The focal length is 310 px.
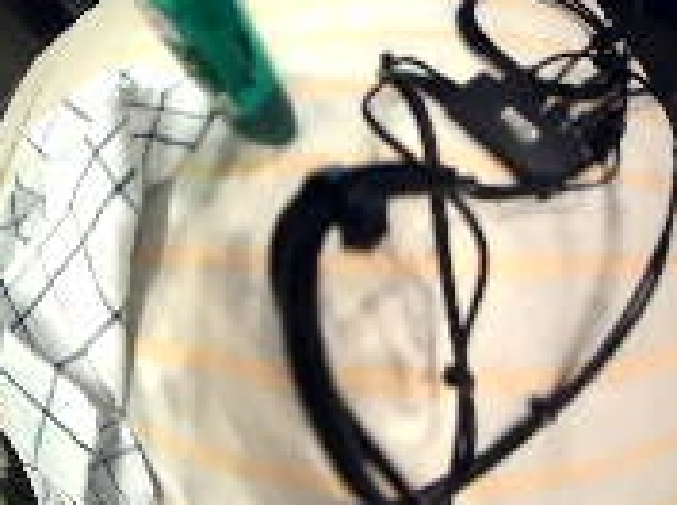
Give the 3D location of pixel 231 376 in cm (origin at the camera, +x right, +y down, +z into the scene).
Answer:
(-6.6, 7.7, 17.8)

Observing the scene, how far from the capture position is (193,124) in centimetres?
21.6

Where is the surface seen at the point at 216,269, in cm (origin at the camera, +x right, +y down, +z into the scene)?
(-7.9, 1.2, 19.3)

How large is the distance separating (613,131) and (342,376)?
0.776ft

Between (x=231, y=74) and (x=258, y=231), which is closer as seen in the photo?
(x=231, y=74)

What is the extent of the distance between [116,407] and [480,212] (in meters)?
0.274

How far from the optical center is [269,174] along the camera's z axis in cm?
20.0

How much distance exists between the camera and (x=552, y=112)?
158 millimetres

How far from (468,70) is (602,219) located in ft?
0.460

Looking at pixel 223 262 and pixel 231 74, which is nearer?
pixel 231 74

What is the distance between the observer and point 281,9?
24.0 cm

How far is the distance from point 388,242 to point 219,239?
0.108m

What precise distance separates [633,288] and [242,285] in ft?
0.812

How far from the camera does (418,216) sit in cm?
17.5

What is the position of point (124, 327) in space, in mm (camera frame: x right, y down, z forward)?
(-143, 53, 176)

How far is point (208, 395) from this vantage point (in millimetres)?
178

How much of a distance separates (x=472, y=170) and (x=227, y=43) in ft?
0.500

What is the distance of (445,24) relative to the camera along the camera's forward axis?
0.199m

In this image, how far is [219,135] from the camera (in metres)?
0.216

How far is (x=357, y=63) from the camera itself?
20.6 centimetres

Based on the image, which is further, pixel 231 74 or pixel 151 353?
pixel 151 353
